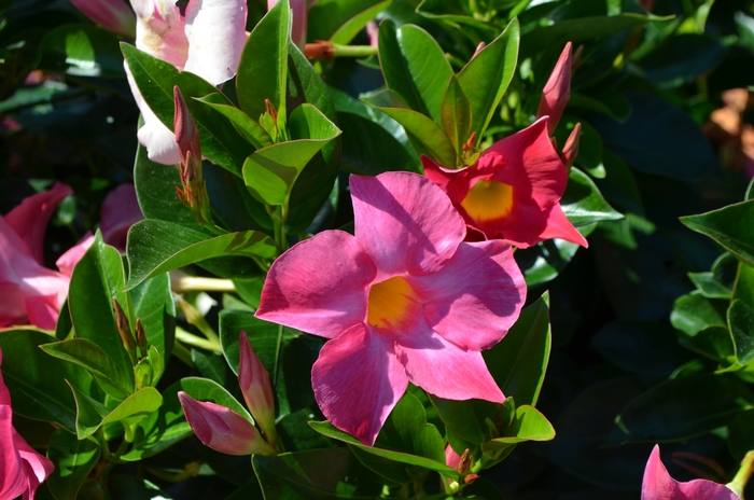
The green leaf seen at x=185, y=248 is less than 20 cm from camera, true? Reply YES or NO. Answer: NO
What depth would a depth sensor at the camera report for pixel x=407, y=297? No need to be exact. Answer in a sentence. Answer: From the lens, pixel x=407, y=297 is about 33 cm away.
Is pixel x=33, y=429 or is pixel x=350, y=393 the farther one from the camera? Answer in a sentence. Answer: From the camera's viewpoint, the farther of pixel x=33, y=429 and pixel x=350, y=393 is pixel x=33, y=429.
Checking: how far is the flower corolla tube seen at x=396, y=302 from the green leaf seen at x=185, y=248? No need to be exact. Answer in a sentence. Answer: The vector from the flower corolla tube seen at x=396, y=302 to the green leaf seen at x=185, y=248 has a length of 7 cm.
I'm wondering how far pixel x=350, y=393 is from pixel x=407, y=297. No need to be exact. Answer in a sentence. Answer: The direct distance between pixel x=407, y=297 and pixel x=350, y=393 works out to 4 cm.
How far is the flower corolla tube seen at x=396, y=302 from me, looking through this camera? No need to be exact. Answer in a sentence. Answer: The z-distance from the camera to the flower corolla tube seen at x=396, y=302 is 33 cm.
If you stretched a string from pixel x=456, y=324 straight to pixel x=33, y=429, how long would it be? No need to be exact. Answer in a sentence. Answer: From pixel x=456, y=324 to pixel x=33, y=429 it is 15 cm.
